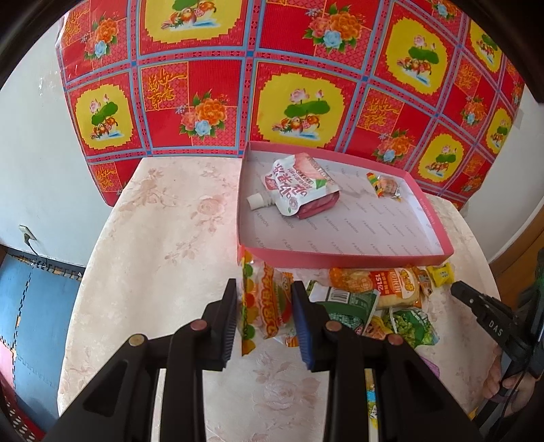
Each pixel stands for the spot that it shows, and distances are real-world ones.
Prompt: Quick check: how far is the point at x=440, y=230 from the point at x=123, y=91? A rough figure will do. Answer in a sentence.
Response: That's roughly 484 millimeters.

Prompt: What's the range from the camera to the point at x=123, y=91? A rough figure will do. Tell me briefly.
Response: About 184 millimeters.

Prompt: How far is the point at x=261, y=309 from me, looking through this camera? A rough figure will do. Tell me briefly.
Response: 101 millimeters or so.

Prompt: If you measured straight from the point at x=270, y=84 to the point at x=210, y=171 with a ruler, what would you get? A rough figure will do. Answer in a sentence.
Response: They're about 138 millimeters apart.

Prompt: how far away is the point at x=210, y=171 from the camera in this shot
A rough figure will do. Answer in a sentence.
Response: It's about 264 millimeters away.

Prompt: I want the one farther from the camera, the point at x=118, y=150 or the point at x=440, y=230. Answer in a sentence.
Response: That's the point at x=118, y=150.

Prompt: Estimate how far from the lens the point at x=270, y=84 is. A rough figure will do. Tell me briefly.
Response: Roughly 209 millimeters.

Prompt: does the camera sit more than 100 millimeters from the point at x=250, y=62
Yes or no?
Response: Yes

